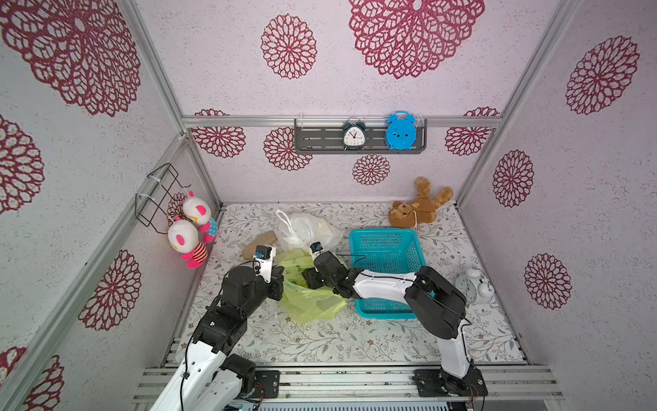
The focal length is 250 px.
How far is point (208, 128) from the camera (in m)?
0.983
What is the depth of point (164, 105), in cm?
87.8
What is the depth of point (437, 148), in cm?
106.9
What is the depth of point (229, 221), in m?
1.176
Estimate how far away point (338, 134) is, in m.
0.938
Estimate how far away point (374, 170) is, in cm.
115.4
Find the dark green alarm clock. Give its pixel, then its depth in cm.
(354, 135), 91.5 cm
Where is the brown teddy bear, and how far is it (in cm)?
(403, 215), 107.5 cm
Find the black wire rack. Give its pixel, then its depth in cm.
(153, 201), 76.9 cm
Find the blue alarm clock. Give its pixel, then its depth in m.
(400, 131), 0.917 m
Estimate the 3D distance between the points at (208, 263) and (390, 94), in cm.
94.5
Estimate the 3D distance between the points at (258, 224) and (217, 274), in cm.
28.1
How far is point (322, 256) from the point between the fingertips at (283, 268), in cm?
12.1
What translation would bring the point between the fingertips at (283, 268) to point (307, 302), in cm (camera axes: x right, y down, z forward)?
7.4, 9.1, -3.6
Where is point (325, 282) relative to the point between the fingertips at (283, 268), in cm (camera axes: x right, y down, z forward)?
12.4, 5.3, 4.7
